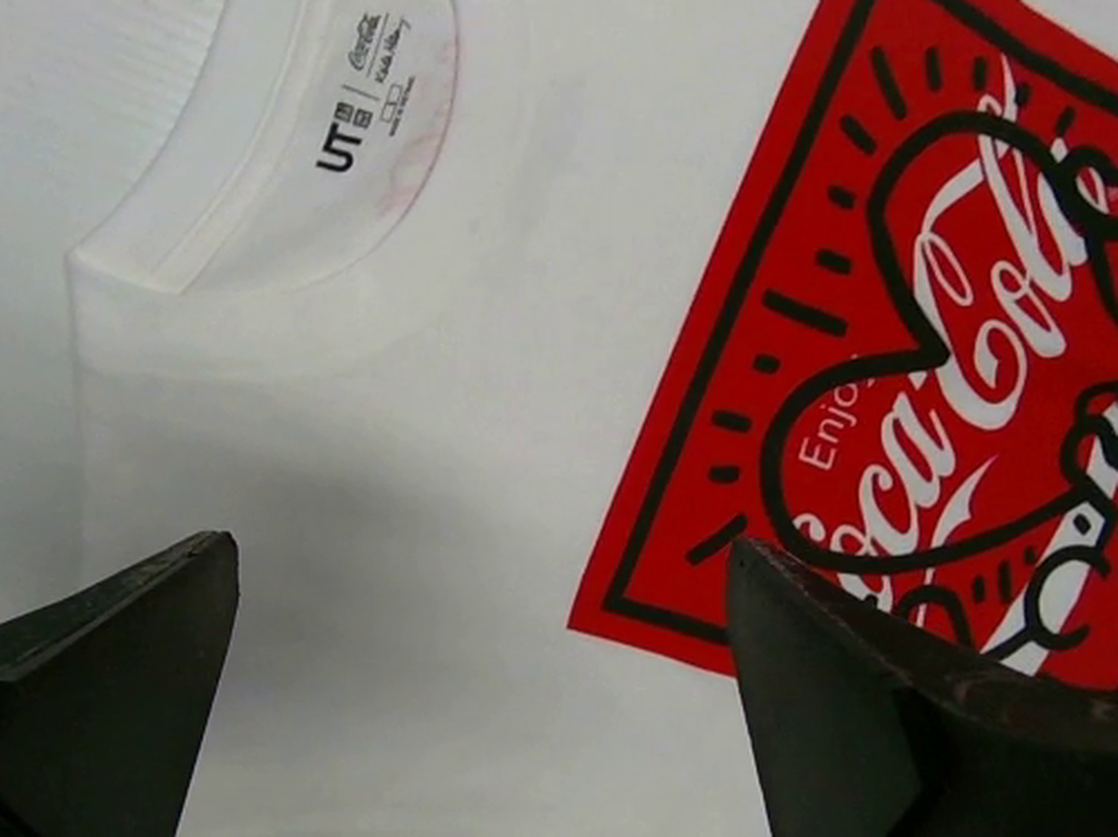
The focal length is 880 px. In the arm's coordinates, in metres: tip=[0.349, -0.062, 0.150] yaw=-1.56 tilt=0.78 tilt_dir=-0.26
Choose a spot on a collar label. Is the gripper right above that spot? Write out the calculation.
Collar label: at (367, 101)
Spot straight below the gripper: (385, 454)
Gap right in the image ≈ -0.004 m
Gap up in the image ≈ 0.105 m
Image right, in the arm's axes = (cos(yaw), sin(yaw)) = (cos(-1.56), sin(-1.56)) = (0.011, -1.000)
Image up, in the arm's axes = (-sin(yaw), cos(yaw)) = (1.000, 0.011)
Move = gap right · image right + gap up · image up = -0.004 · (0.011, -1.000) + 0.105 · (1.000, 0.011) = (0.105, 0.005) m
Goal = tip + move = (0.349, -0.062) + (0.105, 0.005) = (0.454, -0.057) m
Distance to move = √(0.105² + 0.005²) = 0.105 m
Lined up (within 0.02 m)? 0.105 ≥ 0.02, so no
